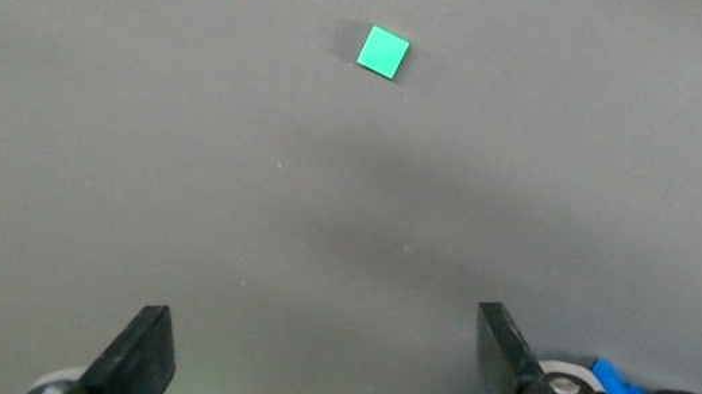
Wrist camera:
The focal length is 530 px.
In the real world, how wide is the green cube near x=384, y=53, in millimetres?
36
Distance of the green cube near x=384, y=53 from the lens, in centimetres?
48
